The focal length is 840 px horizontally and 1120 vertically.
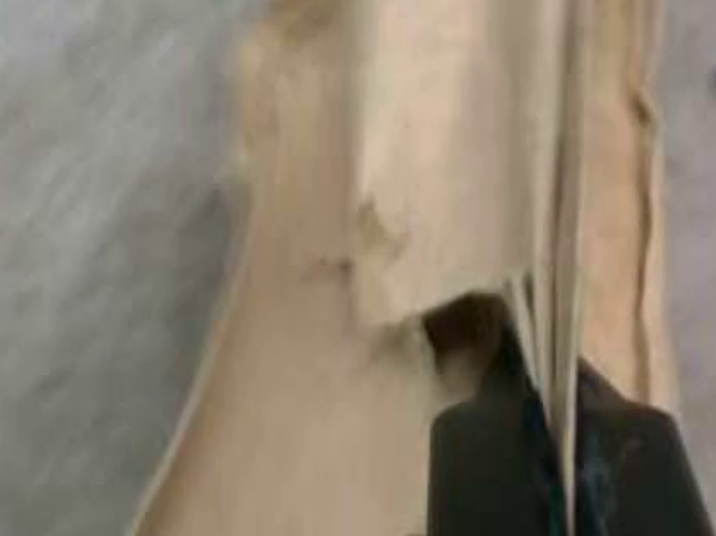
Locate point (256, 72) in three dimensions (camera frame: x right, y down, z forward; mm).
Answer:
(-20, -29, 180)

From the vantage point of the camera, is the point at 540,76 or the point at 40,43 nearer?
the point at 540,76

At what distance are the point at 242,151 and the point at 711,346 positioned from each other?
108 millimetres

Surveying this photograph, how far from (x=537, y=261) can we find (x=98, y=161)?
0.094 meters

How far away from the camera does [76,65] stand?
186mm

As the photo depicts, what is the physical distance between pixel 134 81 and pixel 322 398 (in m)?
0.070

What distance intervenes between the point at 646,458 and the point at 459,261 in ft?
0.159

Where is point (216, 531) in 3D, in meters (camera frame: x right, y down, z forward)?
(-0.024, 0.035, 0.147)

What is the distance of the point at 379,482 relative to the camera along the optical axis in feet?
0.476

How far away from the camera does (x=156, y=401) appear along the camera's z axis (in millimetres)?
162

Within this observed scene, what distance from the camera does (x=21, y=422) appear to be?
15.8 centimetres

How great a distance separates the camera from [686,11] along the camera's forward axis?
0.219 meters

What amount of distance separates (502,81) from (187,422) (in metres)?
0.073

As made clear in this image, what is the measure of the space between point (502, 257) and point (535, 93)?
2.1 centimetres

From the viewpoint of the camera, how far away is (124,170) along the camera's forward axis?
0.179 meters

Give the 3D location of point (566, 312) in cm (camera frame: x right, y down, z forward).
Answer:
(3.2, 0.5, 12.4)

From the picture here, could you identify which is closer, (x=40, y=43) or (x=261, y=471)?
(x=261, y=471)

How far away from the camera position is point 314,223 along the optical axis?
16.6 cm

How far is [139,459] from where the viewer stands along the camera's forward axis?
0.158 metres

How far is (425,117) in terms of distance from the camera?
0.156 metres
